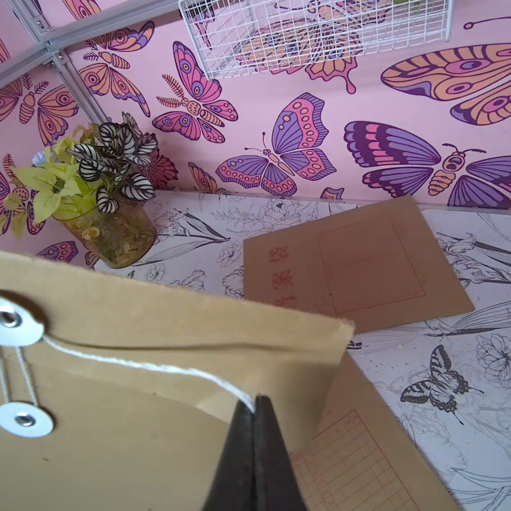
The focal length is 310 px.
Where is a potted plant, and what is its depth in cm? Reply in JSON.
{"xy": [89, 183], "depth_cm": 54.7}
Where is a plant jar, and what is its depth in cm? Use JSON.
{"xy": [119, 234], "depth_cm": 67.9}
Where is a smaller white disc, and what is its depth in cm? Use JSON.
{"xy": [19, 418], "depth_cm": 13.4}
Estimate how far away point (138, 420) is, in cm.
13.0
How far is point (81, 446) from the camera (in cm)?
14.4
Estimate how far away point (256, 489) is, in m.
0.065
